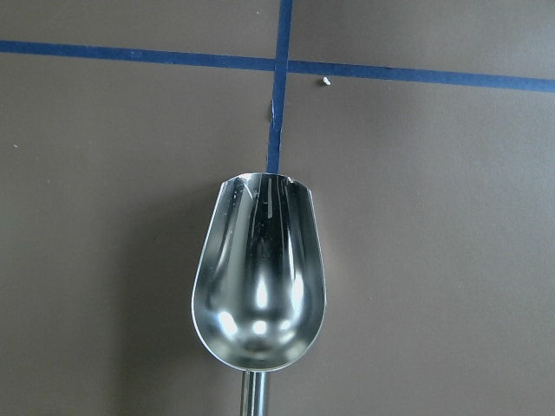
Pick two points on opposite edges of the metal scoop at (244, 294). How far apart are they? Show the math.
Physical size ≈ 9.8 cm
Edges: (193, 294), (324, 294)
Size in the image = 324 − 193 = 131 px
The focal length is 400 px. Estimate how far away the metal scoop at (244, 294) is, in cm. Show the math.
Depth = focal length × physical size / size in the image = 400 × 9.8 / 131 = 29.9 cm
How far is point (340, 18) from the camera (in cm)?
32.9
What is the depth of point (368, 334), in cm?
33.1
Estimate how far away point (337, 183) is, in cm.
33.0
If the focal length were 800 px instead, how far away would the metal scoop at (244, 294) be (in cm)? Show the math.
Depth = focal length × physical size / size in the image = 800 × 9.8 / 131 = 59.8 cm
